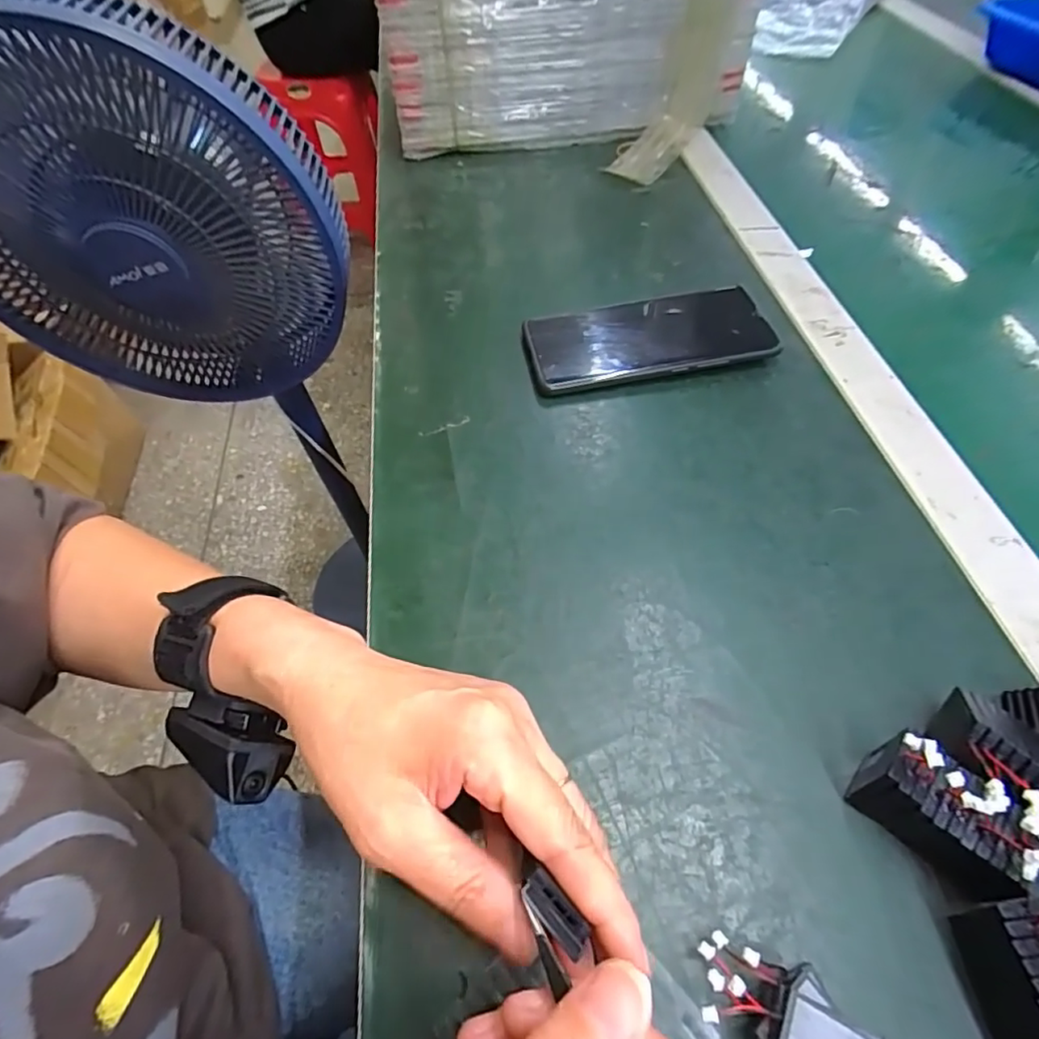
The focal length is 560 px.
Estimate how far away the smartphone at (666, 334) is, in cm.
39.4
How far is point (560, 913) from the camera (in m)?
0.169
